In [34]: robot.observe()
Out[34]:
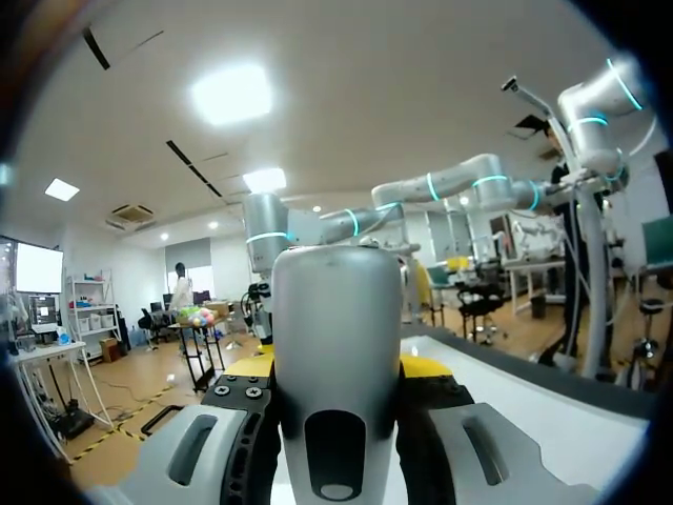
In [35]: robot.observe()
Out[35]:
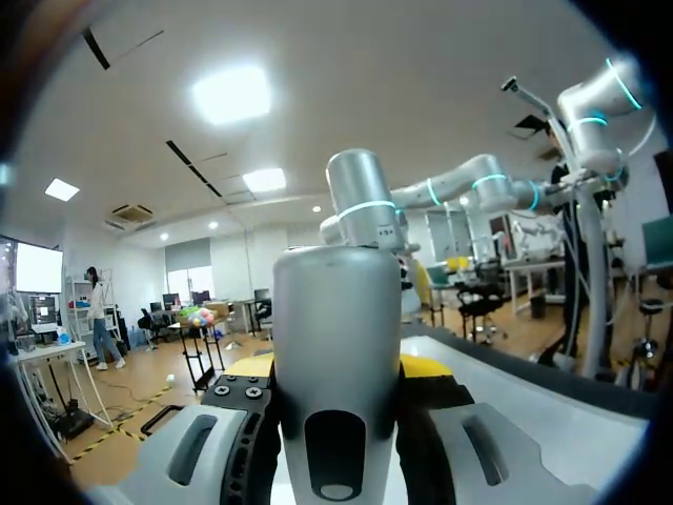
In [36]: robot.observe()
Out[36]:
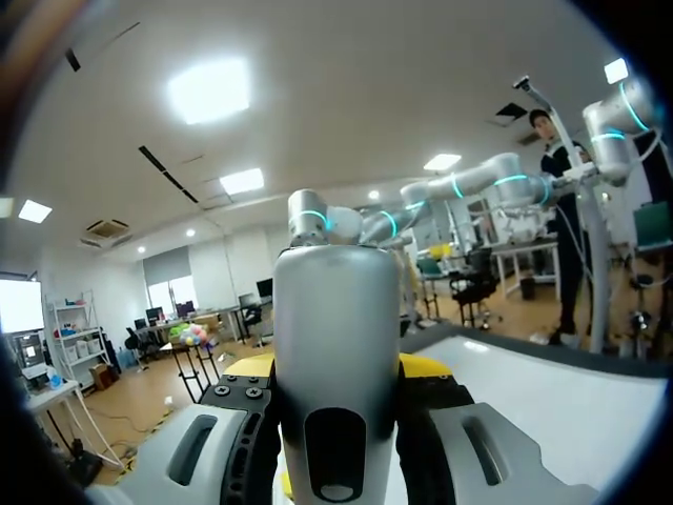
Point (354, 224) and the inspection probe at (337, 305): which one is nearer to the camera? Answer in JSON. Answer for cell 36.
{"estimate": "inspection probe at (337, 305)"}
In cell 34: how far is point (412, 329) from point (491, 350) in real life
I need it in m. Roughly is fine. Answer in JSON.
{"estimate_m": 0.4}
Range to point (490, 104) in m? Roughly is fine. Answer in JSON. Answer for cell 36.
{"estimate_m": 1.9}
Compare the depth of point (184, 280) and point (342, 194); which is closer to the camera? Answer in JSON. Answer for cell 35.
{"estimate": "point (342, 194)"}
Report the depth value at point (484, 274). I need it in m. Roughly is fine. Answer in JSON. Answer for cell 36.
{"estimate_m": 2.1}
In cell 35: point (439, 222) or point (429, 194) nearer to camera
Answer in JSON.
{"estimate": "point (429, 194)"}
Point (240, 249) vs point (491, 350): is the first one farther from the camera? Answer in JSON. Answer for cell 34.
{"estimate": true}
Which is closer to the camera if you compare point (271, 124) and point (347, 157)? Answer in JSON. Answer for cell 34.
{"estimate": "point (271, 124)"}
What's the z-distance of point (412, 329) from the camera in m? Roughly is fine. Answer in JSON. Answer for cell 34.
{"estimate_m": 0.8}
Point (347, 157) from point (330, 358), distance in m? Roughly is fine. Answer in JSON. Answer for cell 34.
{"estimate_m": 3.3}
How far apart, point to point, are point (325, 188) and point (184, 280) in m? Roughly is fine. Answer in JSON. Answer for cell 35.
{"estimate_m": 3.9}
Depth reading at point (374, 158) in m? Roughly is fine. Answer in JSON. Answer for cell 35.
{"estimate_m": 0.4}
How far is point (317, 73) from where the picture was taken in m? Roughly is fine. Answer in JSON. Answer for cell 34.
{"estimate_m": 1.4}
